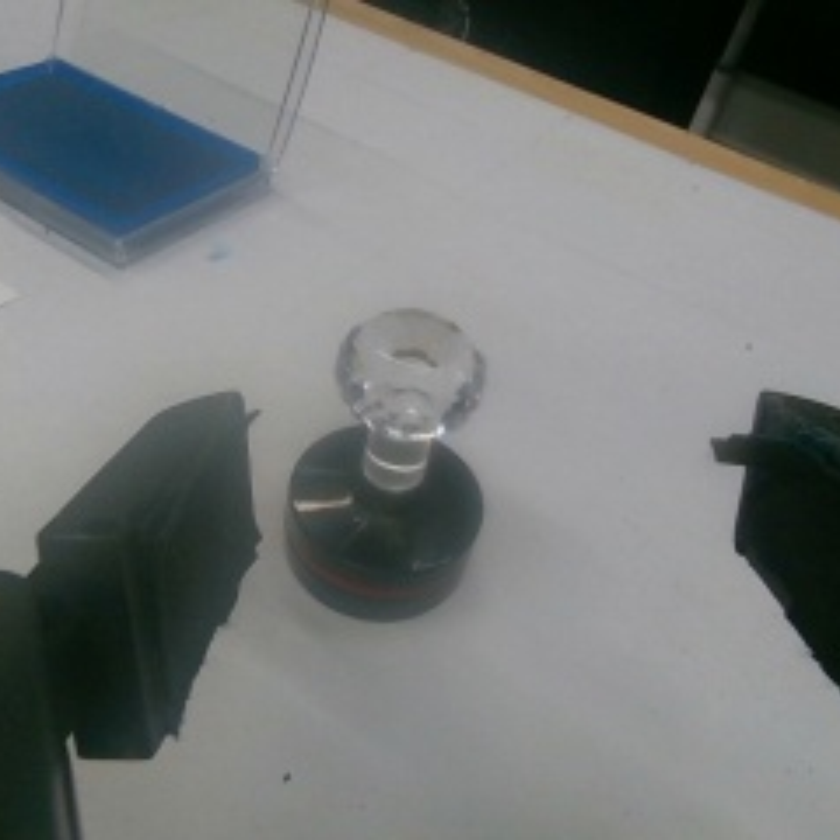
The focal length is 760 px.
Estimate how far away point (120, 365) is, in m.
0.253
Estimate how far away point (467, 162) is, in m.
0.403
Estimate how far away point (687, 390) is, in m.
0.300
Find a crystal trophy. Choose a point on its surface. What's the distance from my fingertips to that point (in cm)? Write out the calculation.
Where the fingertips would meet: pixel (496, 464), depth ≈ 11.2 cm
Crystal trophy: pixel (383, 516), depth ≈ 19.5 cm
Ahead = object depth - fingertip depth = 19.5 - 11.2 = 8.3 cm
Right of the fingertips ≈ -2.2 cm
Down from the fingertips ≈ 1.8 cm
Distance = √(ahead² + right² + down²) = √(8.3² + (-2.2)² + 1.8²) = 8.8 cm
